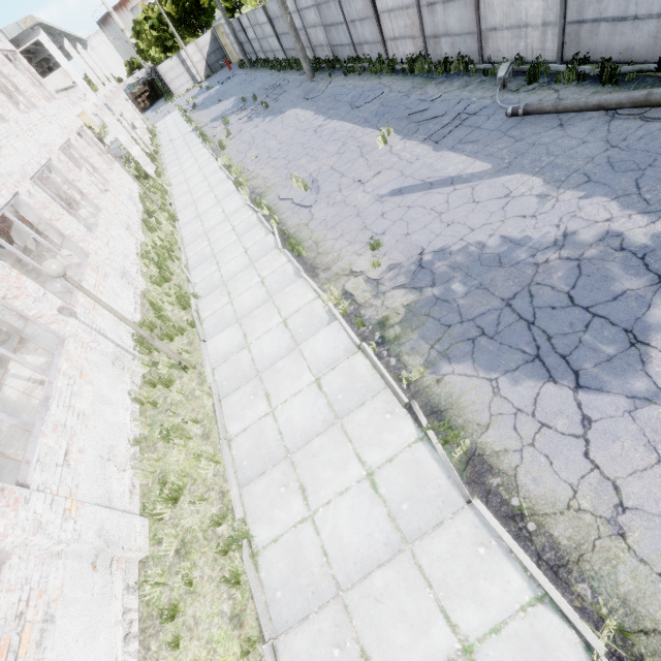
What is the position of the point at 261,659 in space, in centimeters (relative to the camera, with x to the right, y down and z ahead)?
(-82, 395, 397)

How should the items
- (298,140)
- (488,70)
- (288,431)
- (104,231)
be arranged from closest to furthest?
(288,431) → (488,70) → (104,231) → (298,140)

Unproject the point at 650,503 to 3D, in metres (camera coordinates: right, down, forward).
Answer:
(3.31, 1.79, 3.42)

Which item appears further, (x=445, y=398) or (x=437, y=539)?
(x=445, y=398)

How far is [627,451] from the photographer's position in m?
3.74

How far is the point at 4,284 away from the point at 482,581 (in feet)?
29.6

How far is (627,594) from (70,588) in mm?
6403

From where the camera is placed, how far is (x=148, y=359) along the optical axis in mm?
8656

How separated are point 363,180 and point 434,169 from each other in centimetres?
215

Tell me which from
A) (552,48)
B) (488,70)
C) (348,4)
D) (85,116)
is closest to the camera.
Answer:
(552,48)

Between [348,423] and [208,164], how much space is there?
59.8 feet

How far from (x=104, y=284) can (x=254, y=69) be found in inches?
1288

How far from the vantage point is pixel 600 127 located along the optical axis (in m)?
7.12

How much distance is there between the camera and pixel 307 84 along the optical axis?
2006cm

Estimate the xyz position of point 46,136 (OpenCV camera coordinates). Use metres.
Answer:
(-11.09, -7.58, 12.93)

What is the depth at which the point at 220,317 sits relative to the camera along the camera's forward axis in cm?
873

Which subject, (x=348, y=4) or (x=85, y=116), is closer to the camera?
(x=348, y=4)

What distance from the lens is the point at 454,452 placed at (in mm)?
4457

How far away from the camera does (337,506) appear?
184 inches

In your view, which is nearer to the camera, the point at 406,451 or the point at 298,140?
the point at 406,451

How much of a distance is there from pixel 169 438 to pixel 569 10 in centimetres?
1404

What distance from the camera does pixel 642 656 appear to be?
2.88 meters

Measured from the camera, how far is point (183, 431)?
6551mm
